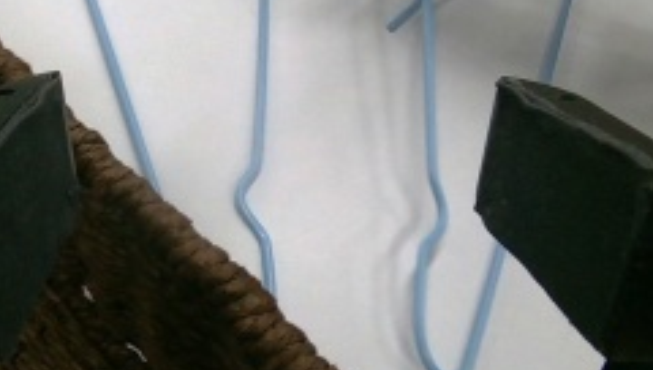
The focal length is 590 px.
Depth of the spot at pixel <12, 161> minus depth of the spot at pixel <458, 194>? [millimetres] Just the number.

-219

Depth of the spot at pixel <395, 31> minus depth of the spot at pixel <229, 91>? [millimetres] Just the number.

56

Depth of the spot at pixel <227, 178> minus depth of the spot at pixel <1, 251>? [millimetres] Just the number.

189

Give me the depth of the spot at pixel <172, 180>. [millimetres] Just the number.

257

